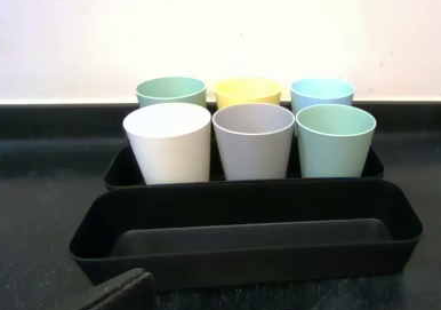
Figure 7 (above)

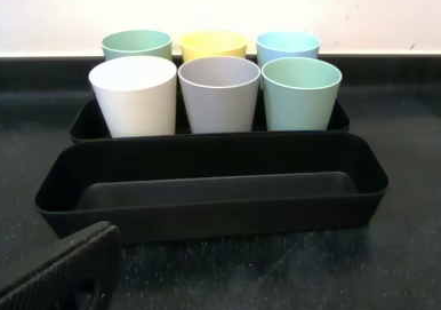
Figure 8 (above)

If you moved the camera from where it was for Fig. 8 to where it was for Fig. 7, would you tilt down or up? up
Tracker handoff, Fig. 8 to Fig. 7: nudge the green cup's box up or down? down
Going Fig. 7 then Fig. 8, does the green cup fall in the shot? no
